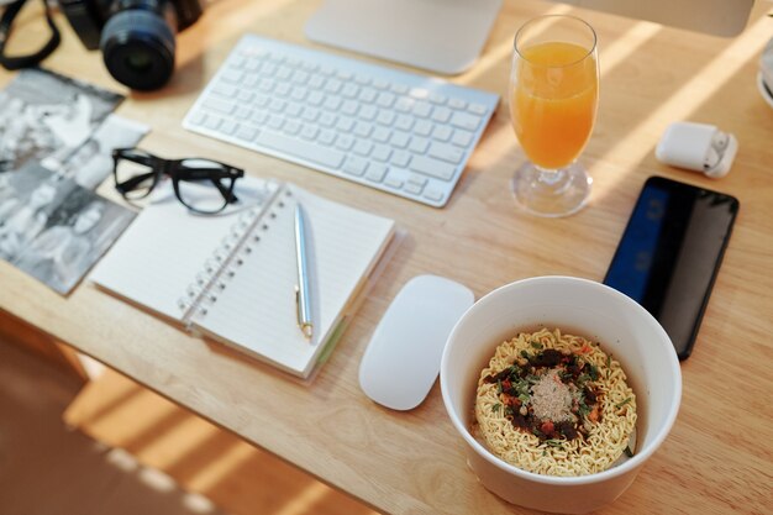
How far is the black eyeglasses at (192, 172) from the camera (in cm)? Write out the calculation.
Edge pixels: (111, 154), (242, 178)
Actual size across the view ~ 15.6 cm
Apparent size = sqrt((242 - 111)**2 + (178 - 154)**2) = 133 px
Focal length ~ 730 px
Distance = focal length * actual size / apparent size = 730 * 15.6 / 133 = 85.6 cm
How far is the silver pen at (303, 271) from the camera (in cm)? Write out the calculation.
Edge pixels: (297, 202), (306, 338)
Actual size across the view ~ 13.8 cm
Apparent size = sqrt((306 - 297)**2 + (338 - 202)**2) = 136 px
Distance = focal length * actual size / apparent size = 730 * 13.8 / 136 = 74.1 cm
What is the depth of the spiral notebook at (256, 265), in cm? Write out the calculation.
Edge pixels: (140, 212), (351, 303)
Actual size across the view ~ 24.5 cm
Apparent size = sqrt((351 - 140)**2 + (303 - 212)**2) = 230 px
Distance = focal length * actual size / apparent size = 730 * 24.5 / 230 = 77.8 cm
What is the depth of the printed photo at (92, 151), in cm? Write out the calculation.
Edge pixels: (66, 177), (143, 124)
Actual size across the view ~ 12.1 cm
Apparent size = sqrt((143 - 66)**2 + (177 - 124)**2) = 93 px
Distance = focal length * actual size / apparent size = 730 * 12.1 / 93 = 95.0 cm
